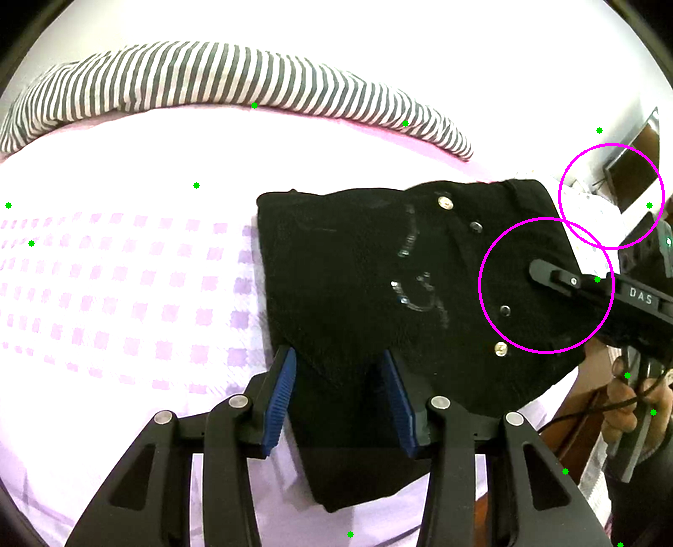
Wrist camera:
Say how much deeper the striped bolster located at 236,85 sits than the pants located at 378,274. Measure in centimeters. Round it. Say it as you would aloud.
eleven centimetres
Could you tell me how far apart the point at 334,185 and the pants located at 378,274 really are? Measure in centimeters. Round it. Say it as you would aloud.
sixteen centimetres
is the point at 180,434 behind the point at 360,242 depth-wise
no
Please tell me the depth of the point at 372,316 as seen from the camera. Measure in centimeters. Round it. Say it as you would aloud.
thirteen centimetres
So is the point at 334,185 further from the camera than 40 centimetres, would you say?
no
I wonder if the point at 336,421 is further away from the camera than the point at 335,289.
no
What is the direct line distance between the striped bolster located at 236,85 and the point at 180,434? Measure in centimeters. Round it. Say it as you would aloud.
thirty-eight centimetres
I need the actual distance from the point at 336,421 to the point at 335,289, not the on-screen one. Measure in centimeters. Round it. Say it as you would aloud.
seven centimetres
